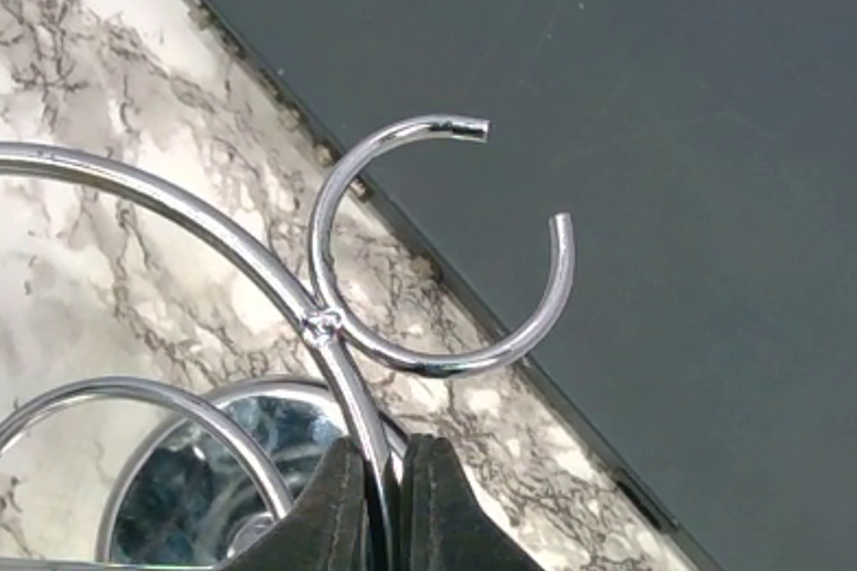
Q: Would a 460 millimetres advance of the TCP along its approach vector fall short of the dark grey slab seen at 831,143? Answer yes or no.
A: no
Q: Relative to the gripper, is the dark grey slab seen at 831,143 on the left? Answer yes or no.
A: no
